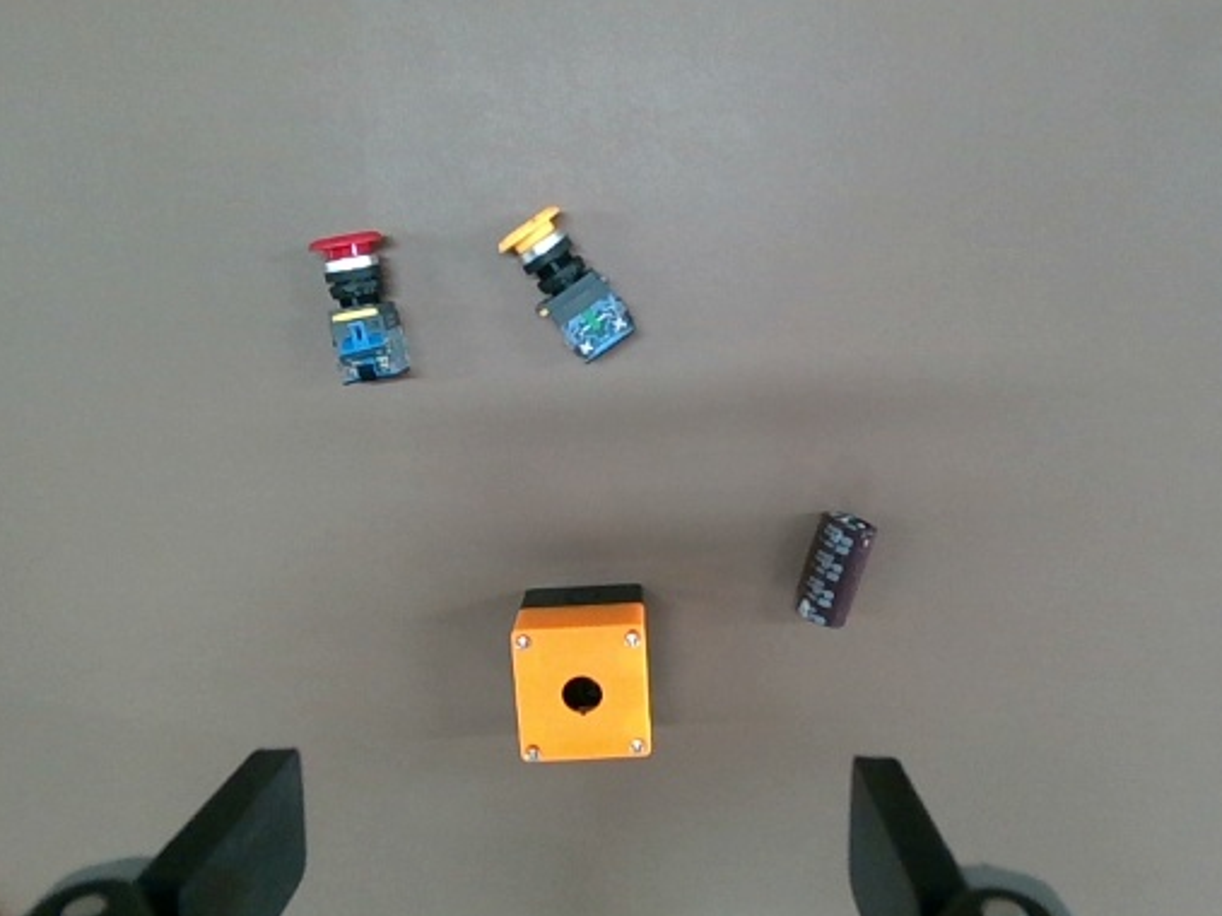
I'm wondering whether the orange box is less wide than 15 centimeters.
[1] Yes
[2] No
[1] Yes

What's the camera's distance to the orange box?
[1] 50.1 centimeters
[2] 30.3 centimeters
[1] 50.1 centimeters

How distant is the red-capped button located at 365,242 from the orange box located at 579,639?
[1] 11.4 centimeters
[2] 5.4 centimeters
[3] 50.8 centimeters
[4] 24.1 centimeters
[4] 24.1 centimeters

